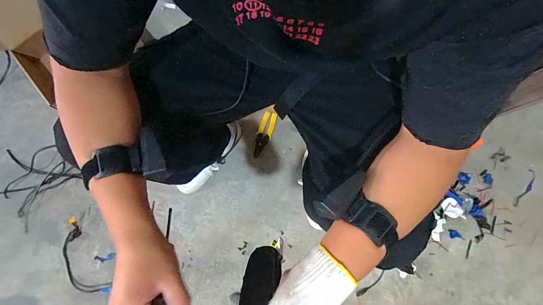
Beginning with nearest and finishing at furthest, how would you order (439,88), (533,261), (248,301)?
(439,88), (248,301), (533,261)

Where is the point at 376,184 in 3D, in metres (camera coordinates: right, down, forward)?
(0.127, 0.039, 0.322)

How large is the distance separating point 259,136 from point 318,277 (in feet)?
2.102

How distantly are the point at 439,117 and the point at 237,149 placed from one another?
2.106ft

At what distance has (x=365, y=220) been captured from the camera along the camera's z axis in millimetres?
297

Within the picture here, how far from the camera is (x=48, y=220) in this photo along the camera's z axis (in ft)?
2.785

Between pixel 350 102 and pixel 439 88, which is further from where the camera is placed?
pixel 350 102

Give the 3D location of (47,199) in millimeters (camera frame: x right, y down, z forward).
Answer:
(-735, 154, 866)

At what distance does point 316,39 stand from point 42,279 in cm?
106.3

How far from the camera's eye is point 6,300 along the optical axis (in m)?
0.826

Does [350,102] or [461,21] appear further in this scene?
[350,102]

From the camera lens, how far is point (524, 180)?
852mm

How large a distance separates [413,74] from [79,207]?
0.985m

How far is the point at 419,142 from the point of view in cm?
32.5

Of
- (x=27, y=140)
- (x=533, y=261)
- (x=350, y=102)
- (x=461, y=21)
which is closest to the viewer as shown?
(x=461, y=21)

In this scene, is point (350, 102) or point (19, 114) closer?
point (350, 102)

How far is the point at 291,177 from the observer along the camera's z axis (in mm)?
871

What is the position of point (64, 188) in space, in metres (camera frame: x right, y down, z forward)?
(-0.693, 0.120, 0.883)

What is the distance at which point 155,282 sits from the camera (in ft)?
0.961

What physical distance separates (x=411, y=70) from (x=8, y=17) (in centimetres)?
133.5

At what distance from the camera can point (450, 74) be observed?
0.916ft

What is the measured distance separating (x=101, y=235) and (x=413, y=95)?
95.7cm

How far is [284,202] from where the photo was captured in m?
0.860
